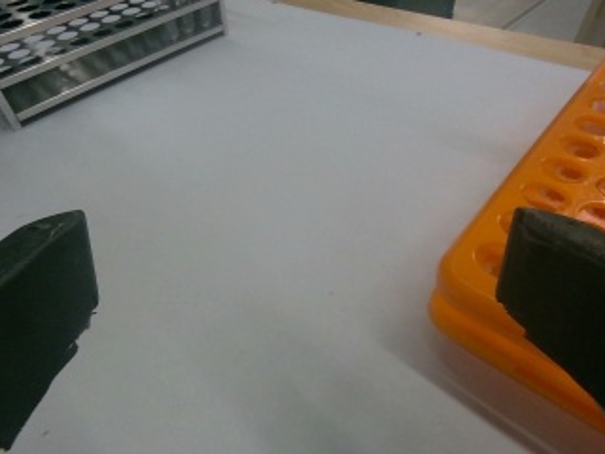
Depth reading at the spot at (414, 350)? 188 millimeters
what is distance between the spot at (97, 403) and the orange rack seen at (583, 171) 240 millimeters
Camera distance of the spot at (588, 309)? 72 millimeters
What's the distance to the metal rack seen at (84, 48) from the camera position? 343 millimeters
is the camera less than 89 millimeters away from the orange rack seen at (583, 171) no
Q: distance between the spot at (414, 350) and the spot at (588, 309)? 124 millimeters
